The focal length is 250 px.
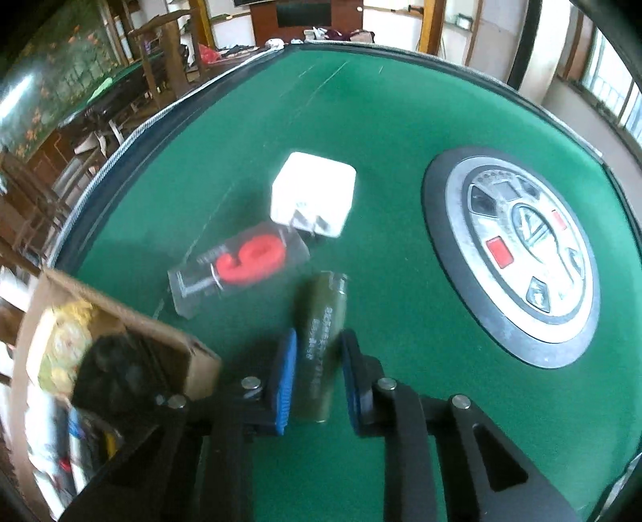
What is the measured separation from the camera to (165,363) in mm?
118

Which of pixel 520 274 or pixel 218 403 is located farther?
pixel 520 274

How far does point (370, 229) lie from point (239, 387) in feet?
0.422

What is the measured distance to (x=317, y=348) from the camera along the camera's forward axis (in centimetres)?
11.7

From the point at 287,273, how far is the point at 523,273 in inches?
7.01

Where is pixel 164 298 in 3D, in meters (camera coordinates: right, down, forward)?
(-0.105, 0.017, 0.145)

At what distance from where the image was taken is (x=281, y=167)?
0.194 metres

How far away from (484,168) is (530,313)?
0.152m

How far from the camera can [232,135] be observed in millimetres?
223

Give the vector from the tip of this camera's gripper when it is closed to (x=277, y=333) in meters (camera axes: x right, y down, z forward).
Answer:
(-0.025, -0.003, 0.006)

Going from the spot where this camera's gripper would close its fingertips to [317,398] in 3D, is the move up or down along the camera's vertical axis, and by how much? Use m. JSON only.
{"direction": "down", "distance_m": 0.023}

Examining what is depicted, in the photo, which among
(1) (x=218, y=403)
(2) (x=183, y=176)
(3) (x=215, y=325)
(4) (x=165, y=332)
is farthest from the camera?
(2) (x=183, y=176)

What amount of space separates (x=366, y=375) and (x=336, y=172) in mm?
124

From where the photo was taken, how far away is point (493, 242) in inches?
6.22

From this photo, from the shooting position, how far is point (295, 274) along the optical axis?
150 mm

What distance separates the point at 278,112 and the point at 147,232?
19.3 cm

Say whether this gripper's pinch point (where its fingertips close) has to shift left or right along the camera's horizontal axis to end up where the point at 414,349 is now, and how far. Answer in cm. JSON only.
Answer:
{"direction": "right", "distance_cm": 5.2}

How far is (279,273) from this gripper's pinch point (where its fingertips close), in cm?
4.9

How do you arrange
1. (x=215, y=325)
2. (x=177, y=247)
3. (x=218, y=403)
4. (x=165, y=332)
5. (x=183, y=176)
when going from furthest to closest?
(x=183, y=176)
(x=177, y=247)
(x=215, y=325)
(x=165, y=332)
(x=218, y=403)

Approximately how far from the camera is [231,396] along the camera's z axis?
0.230ft

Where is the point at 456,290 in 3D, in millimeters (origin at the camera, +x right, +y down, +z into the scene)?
(88, 11, 143)

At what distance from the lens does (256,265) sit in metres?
0.145

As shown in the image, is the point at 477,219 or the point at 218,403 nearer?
the point at 218,403

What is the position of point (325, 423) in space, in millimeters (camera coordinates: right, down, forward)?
(3, 78, 113)

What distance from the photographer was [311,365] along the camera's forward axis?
0.374 feet

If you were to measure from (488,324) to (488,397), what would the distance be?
0.047 metres

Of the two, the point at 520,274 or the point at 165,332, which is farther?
the point at 520,274
